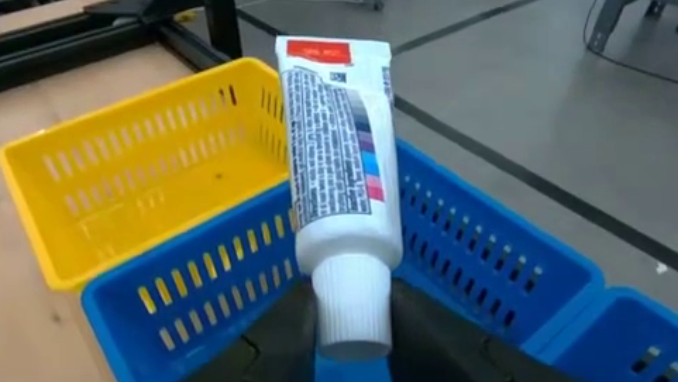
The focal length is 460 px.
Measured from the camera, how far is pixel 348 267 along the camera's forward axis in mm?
97

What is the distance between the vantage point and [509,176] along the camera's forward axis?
65.00 inches

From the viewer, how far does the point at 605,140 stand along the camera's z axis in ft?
5.968

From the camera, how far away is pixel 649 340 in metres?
0.153

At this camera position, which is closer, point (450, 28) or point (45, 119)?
point (45, 119)

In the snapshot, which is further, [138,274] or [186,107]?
[186,107]

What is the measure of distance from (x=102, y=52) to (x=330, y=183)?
399 millimetres

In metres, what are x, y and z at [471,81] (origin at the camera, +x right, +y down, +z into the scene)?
(0.604, -0.502, 2.189)

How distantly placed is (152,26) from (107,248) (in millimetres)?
275

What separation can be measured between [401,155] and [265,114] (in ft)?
0.354

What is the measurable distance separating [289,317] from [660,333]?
13.3 centimetres

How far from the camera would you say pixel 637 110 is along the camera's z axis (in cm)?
198.2

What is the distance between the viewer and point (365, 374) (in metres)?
0.190

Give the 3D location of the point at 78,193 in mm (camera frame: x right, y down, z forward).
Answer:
(-148, 2, 248)

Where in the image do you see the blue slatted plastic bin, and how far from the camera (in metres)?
[468, 267], 0.202 metres

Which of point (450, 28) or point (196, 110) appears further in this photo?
point (450, 28)

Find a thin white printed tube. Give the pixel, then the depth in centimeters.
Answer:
[337,159], 11.0 centimeters

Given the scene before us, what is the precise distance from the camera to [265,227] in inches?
7.74

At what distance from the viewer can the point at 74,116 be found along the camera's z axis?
34.4 centimetres
